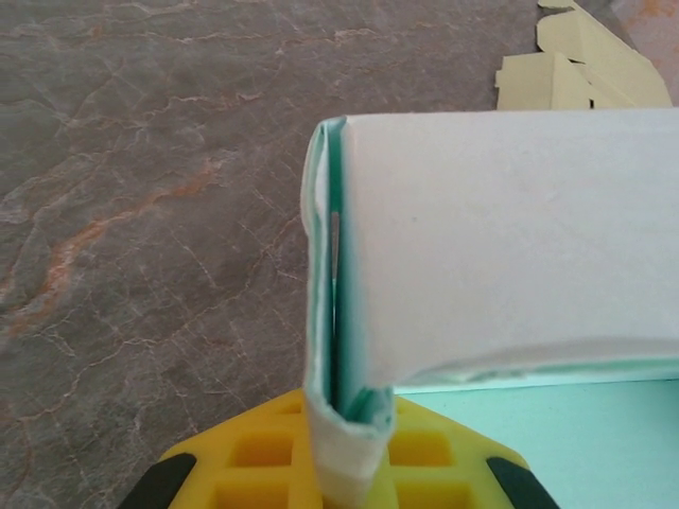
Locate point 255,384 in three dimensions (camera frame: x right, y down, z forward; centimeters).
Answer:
(-3.2, 5.3, 17.0)

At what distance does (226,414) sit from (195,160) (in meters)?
0.11

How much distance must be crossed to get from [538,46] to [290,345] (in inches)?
15.48

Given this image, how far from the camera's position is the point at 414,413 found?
77 millimetres

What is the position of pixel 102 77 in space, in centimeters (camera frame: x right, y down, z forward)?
(-10.6, -8.1, 18.9)

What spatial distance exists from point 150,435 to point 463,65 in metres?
0.33

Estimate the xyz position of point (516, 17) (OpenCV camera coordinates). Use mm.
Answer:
(177, -232, 403)

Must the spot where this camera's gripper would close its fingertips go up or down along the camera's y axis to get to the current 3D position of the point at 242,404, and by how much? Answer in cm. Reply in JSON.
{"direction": "down", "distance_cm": 2.4}

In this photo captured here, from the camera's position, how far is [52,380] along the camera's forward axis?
0.14 metres

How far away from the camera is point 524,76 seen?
12.76 inches

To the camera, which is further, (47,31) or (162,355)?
(47,31)

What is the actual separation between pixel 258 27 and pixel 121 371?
0.666 feet

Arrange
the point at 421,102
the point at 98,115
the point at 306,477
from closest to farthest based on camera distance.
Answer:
the point at 306,477, the point at 98,115, the point at 421,102

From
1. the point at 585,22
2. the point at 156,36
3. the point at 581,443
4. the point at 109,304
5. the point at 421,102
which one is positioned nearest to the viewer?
the point at 581,443

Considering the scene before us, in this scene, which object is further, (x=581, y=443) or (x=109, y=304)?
(x=109, y=304)

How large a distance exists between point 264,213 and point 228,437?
0.14 metres

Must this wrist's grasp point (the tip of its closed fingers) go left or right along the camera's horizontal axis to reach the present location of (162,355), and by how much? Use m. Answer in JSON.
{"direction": "left", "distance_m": 0.067}

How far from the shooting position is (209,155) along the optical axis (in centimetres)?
19.9

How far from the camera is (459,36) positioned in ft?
1.12

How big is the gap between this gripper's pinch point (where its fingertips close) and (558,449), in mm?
81

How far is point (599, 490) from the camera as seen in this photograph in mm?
125

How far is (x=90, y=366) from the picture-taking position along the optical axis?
14.7cm

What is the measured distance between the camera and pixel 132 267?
165mm

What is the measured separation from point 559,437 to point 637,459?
2.4 cm

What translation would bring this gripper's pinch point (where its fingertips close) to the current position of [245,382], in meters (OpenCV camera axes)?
(-0.037, 0.017, 0.075)

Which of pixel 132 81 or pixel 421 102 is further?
pixel 421 102

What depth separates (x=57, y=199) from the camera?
0.531 ft
